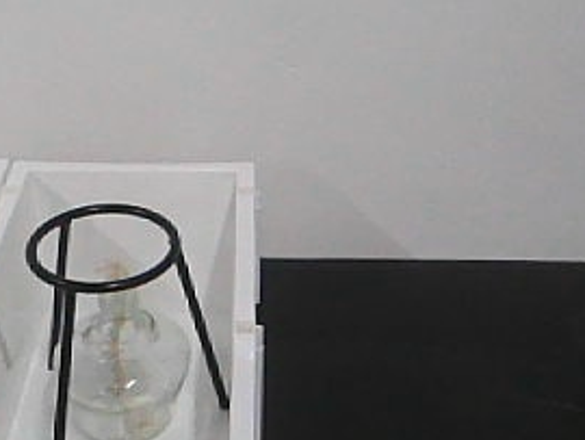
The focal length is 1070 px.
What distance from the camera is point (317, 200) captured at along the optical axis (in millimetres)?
780

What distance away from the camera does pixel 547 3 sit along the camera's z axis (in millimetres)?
705

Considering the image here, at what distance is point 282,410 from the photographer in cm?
66.5

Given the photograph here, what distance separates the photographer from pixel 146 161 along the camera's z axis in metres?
0.761

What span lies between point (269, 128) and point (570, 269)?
0.813ft

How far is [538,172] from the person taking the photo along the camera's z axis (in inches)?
30.41

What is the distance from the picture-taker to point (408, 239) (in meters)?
0.799

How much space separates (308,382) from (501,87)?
0.786 feet

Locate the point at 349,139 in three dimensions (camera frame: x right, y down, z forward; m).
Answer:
(0.041, -0.056, 0.755)

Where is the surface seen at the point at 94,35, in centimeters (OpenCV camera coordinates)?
(-13.2, -12.2, 71.0)

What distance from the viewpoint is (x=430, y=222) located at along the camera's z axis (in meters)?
0.792

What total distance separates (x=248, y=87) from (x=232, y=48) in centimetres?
3.1

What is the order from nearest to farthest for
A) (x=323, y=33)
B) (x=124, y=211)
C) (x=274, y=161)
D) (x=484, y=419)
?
(x=124, y=211) → (x=484, y=419) → (x=323, y=33) → (x=274, y=161)

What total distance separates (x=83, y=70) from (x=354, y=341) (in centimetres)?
25.8

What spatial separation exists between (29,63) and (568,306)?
0.409 m

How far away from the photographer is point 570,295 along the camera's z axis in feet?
2.535

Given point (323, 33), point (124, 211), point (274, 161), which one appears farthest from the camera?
point (274, 161)

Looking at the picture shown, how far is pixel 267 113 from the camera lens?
2.437 ft

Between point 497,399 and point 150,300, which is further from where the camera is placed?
point 497,399

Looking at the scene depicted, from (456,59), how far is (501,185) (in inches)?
4.19

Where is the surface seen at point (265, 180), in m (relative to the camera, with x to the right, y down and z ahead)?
(-0.019, -0.027, 0.772)

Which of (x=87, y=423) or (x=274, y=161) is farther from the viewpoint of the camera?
(x=274, y=161)

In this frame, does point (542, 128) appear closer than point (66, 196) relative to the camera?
No
